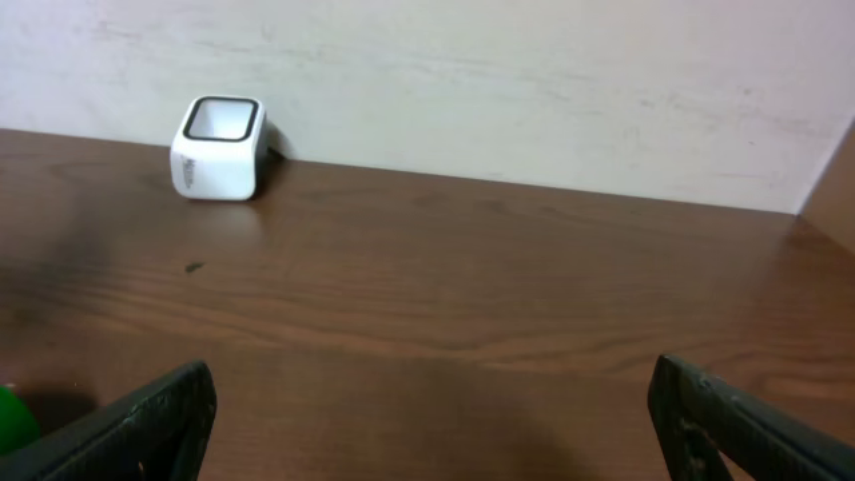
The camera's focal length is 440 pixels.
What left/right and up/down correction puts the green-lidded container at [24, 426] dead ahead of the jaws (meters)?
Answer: 0.197 to the left, 0.101 down
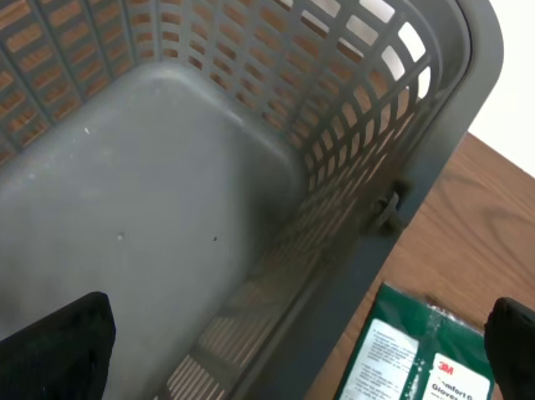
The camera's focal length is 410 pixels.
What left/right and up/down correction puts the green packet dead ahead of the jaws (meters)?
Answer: 0.117 to the right, 0.269 down
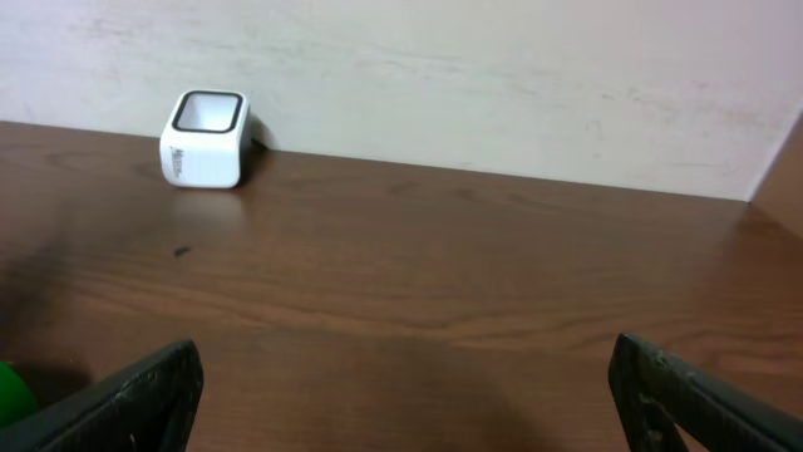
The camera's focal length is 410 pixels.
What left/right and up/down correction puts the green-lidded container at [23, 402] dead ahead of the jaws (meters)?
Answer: 0.197 to the left, 0.102 down
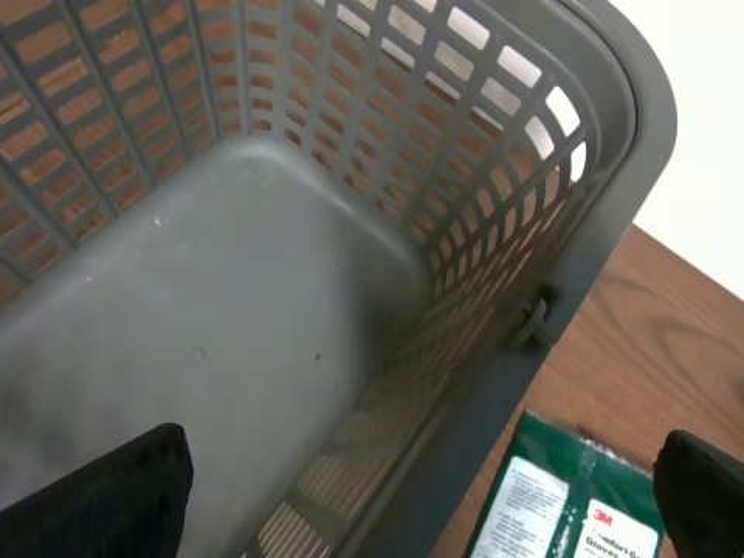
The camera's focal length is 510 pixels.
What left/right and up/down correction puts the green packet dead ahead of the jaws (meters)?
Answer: 0.117 to the right, 0.269 down
